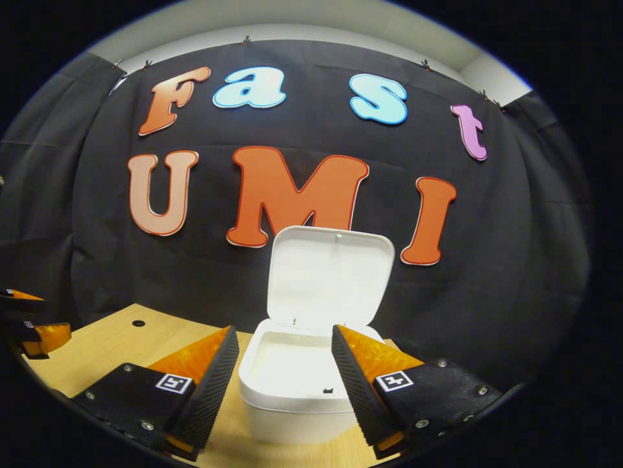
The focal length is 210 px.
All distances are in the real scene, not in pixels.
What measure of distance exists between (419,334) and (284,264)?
26.51 inches

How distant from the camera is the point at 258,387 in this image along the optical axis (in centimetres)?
15.0

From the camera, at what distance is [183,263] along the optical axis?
54.8 cm

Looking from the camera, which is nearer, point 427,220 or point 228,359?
point 228,359

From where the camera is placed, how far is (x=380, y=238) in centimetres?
30.1

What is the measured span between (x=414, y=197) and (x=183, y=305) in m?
0.833

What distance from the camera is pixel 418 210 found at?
1.701 feet

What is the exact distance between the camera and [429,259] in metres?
0.550

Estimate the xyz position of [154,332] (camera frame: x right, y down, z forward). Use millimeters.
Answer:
(-510, 377, 469)

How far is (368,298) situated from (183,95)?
786mm

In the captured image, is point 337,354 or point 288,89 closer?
point 337,354

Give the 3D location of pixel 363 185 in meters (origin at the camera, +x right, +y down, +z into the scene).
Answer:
(0.133, -0.137, 0.502)

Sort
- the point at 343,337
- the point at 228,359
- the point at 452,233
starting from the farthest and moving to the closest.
the point at 452,233, the point at 343,337, the point at 228,359

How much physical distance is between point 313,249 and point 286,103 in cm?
44.6

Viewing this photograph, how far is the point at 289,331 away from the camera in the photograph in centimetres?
30.0

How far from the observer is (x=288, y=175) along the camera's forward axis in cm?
48.9

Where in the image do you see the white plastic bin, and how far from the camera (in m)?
(289,396), 0.141 m

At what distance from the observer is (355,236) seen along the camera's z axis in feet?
0.987
